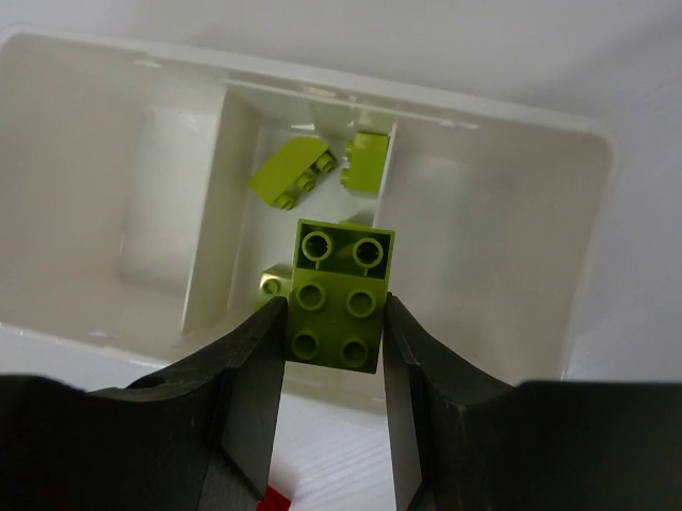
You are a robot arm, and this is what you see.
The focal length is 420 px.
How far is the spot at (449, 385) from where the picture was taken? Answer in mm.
73
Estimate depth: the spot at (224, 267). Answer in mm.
254
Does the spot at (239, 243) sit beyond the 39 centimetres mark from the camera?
No.
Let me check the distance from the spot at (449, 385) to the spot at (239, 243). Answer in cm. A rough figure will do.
22
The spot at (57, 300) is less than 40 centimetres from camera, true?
Yes.
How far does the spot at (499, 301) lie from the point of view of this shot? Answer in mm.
261
